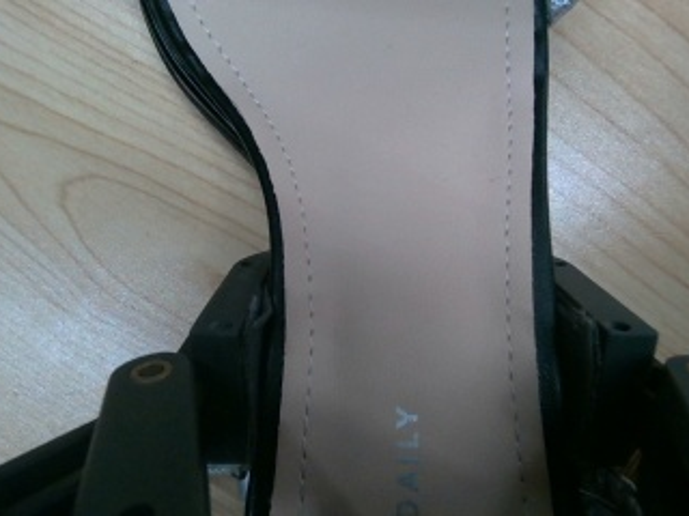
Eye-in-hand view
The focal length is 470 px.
Query: Compared with pixel (356, 403), is pixel (653, 74) farther from the camera? Return a boolean.
Result: true
Query: Compared with pixel (156, 177), is pixel (285, 310) farther from the camera? Return a boolean.
Result: false
Query: How far does pixel (37, 418) lie from the point of view of this shot? [centimetres] Leave out the unit.
Result: 11.7
